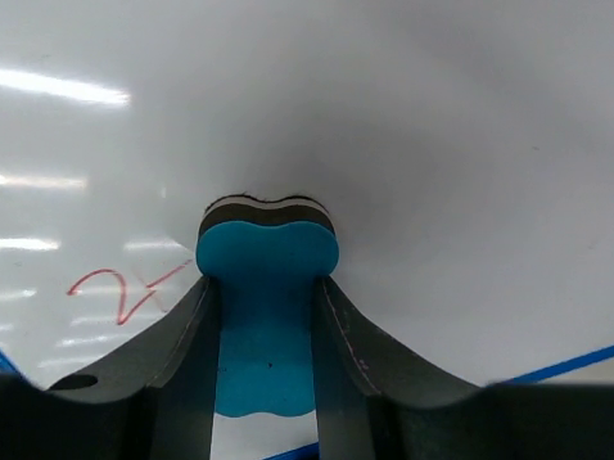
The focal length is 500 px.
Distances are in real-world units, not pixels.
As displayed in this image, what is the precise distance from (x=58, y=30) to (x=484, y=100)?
0.380 ft

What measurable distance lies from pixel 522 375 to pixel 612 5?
5.22 inches

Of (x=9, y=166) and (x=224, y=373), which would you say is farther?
(x=224, y=373)

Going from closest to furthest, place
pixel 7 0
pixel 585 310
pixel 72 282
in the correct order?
1. pixel 7 0
2. pixel 72 282
3. pixel 585 310

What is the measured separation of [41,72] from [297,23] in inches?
2.65

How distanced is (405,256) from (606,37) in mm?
82

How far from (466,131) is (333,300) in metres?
0.067

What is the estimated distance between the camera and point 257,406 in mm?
163

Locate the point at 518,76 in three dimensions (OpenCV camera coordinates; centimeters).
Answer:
(5.8, -4.3, 14.3)

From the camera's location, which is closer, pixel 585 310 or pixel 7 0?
pixel 7 0

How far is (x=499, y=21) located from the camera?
0.135 meters

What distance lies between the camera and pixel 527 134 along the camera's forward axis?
152 millimetres

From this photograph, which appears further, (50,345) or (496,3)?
(50,345)

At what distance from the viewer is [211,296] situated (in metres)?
0.122

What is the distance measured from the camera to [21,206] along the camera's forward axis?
0.463 ft

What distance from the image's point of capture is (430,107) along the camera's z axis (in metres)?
0.144

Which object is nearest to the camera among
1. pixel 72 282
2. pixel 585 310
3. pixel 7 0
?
pixel 7 0

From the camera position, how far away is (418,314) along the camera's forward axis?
179 mm

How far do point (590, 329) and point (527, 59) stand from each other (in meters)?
0.109

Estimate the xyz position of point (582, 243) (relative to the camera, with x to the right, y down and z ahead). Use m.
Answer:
(0.092, 0.005, 0.174)

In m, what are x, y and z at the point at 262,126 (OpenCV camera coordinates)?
(-0.013, -0.029, 0.140)

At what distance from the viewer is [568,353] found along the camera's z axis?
19.9 cm

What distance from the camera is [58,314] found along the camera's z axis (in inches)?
6.32
